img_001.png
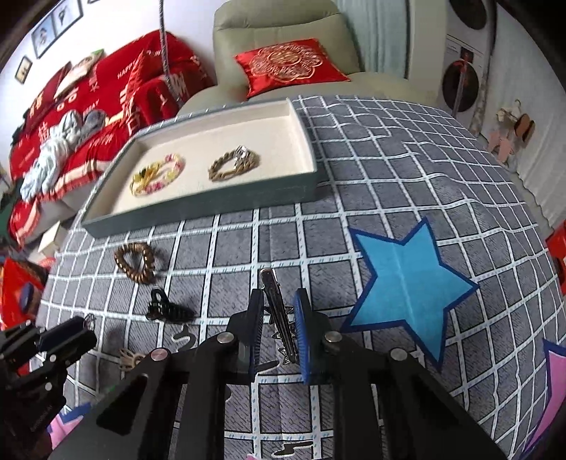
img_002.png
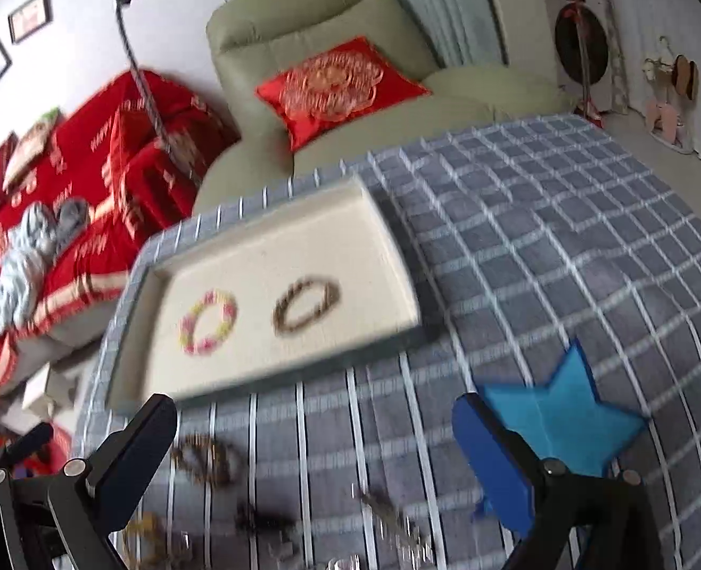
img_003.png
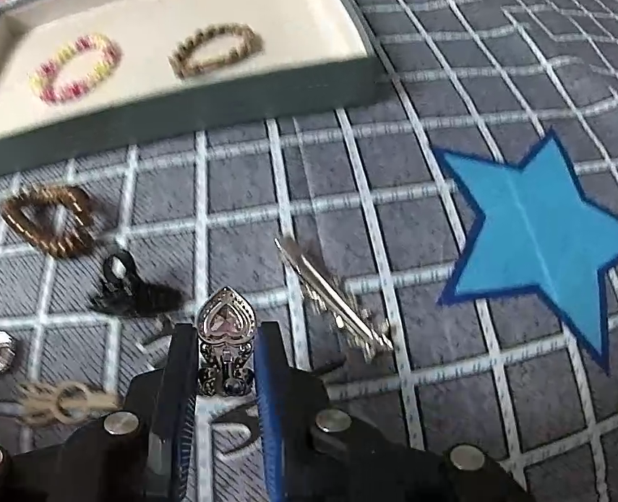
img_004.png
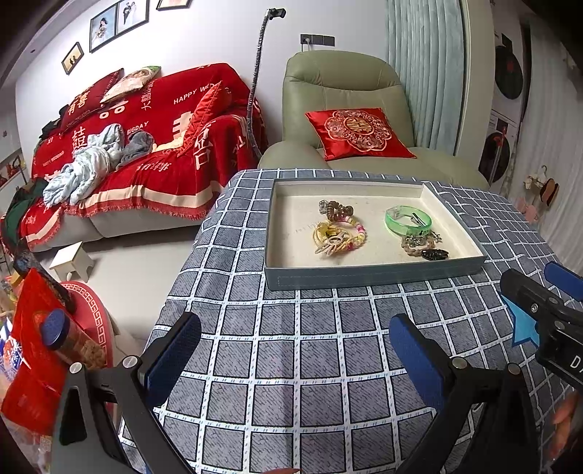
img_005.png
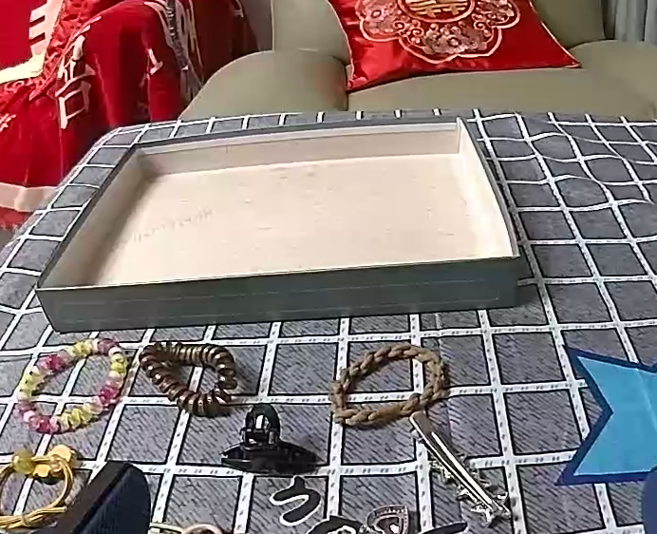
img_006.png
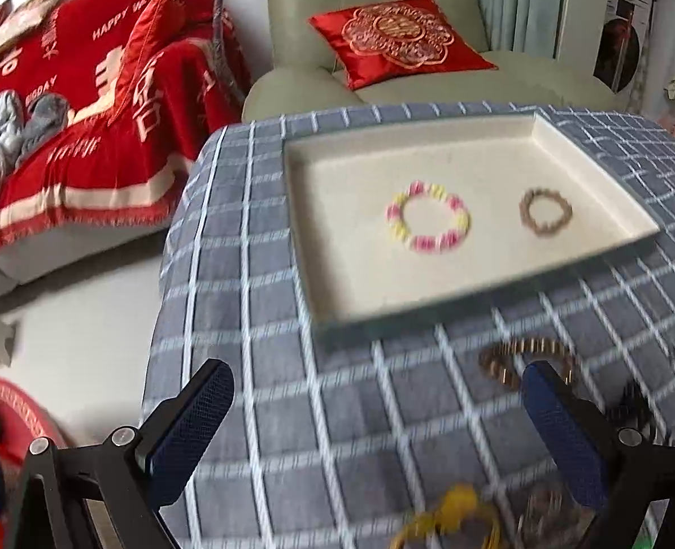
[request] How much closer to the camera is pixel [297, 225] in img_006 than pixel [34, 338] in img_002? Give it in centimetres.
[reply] 68.4 centimetres.
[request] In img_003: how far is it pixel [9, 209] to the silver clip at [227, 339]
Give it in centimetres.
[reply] 15.4 centimetres.
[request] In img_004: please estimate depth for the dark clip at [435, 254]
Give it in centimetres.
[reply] 25.4 centimetres.
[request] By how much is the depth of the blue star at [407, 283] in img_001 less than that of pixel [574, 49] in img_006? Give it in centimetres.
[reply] 74.1 centimetres.
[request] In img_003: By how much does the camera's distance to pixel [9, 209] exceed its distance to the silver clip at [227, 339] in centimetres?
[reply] 6.7 centimetres.
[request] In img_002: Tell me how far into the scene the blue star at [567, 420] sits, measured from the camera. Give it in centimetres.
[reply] 15.8 centimetres.
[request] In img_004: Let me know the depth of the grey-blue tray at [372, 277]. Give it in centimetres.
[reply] 22.7 centimetres.
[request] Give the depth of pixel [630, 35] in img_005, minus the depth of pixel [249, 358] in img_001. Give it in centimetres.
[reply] 114.2 centimetres.
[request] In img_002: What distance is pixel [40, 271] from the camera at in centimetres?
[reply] 89.6 centimetres.
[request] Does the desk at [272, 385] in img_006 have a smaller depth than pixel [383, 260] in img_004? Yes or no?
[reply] Yes.
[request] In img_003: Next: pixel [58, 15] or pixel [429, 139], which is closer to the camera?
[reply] Pixel [429, 139].
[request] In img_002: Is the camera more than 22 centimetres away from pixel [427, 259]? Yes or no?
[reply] Yes.
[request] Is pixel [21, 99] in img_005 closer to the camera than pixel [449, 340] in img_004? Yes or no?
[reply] No.
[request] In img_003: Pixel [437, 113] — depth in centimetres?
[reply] 23.8 centimetres.
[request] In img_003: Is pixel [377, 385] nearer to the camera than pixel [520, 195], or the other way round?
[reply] Pixel [377, 385].
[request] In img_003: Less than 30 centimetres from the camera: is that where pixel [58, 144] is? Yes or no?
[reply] Yes.
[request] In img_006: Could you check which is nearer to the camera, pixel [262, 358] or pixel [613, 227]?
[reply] Pixel [262, 358].
